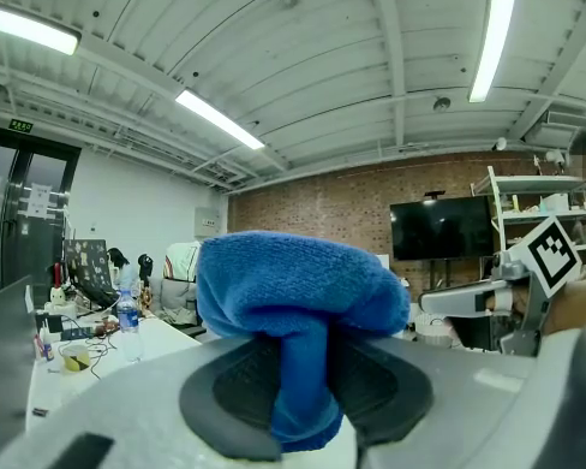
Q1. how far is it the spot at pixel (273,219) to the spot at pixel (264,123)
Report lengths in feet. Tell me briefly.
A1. Around 5.6ft.

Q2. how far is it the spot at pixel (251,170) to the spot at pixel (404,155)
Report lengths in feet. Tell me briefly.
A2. Around 9.1ft.

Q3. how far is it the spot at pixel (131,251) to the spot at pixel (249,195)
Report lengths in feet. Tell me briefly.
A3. Around 8.2ft.

